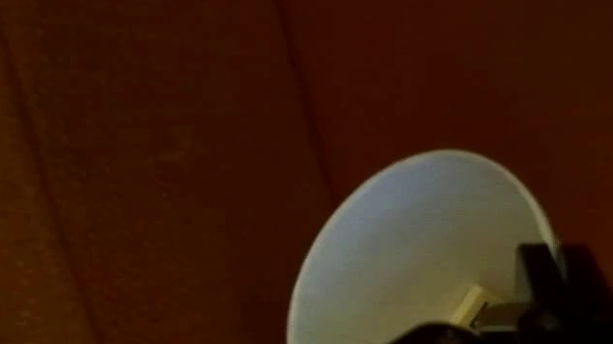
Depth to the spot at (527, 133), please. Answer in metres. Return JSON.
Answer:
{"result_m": 0.318}
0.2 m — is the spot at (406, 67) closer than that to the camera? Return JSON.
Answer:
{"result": false}
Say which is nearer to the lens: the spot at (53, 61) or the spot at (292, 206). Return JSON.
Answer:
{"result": "spot at (53, 61)"}
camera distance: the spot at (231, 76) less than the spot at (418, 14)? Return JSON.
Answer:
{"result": true}
